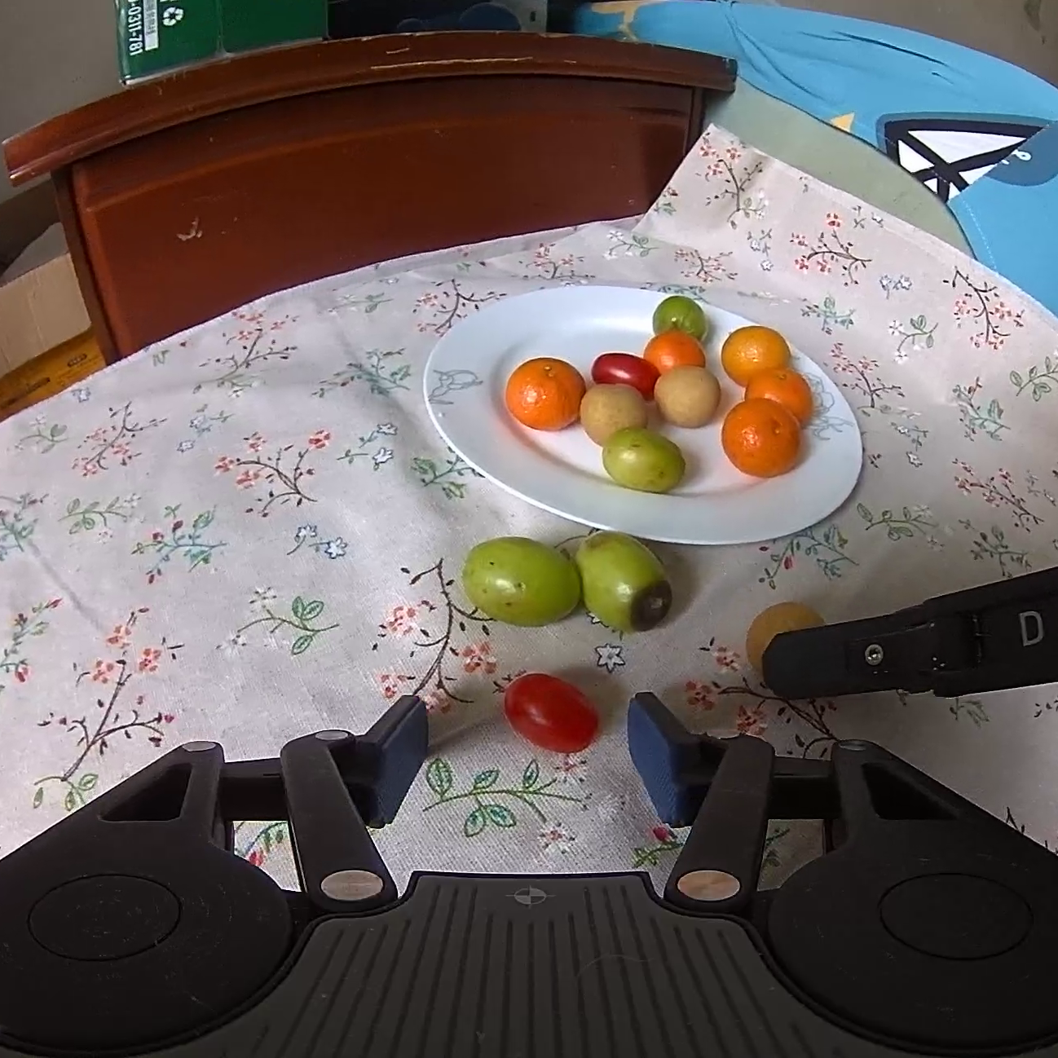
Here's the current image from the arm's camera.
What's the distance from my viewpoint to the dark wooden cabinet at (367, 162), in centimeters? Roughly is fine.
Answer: That's 30 cm.
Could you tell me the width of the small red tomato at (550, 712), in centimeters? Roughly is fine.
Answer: 2 cm wide.
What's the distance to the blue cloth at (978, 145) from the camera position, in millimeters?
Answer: It's 220 mm away.
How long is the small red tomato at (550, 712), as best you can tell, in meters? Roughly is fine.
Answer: It measures roughly 0.03 m.
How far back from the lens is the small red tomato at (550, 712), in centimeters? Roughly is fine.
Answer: It's roughly 16 cm from the lens.
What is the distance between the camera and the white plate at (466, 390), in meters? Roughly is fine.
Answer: Depth: 0.26 m.
